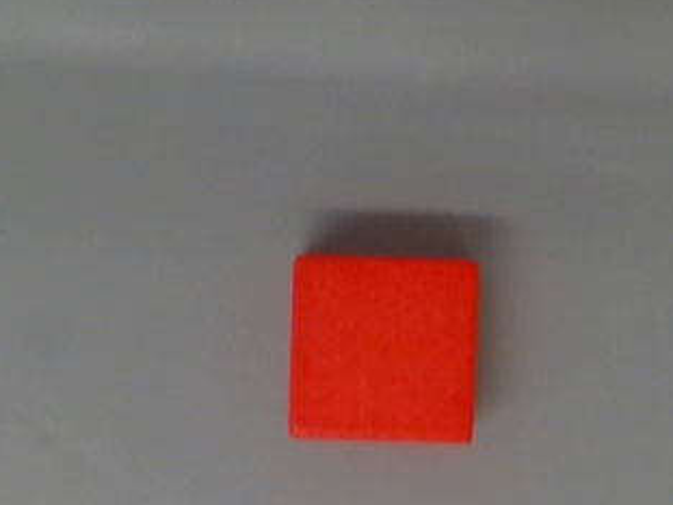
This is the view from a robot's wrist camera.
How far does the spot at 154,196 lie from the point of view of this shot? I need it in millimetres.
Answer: The camera is 338 millimetres from the spot at 154,196.
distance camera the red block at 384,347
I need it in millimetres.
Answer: Roughly 315 millimetres.
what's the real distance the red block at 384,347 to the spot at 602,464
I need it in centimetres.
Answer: Best guess: 6.7 centimetres.
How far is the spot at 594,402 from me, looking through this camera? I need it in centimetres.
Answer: That's 33.3 centimetres.
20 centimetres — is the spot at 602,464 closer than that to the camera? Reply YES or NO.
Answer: NO.
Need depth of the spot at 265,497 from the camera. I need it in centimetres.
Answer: The spot at 265,497 sits about 33.8 centimetres away.
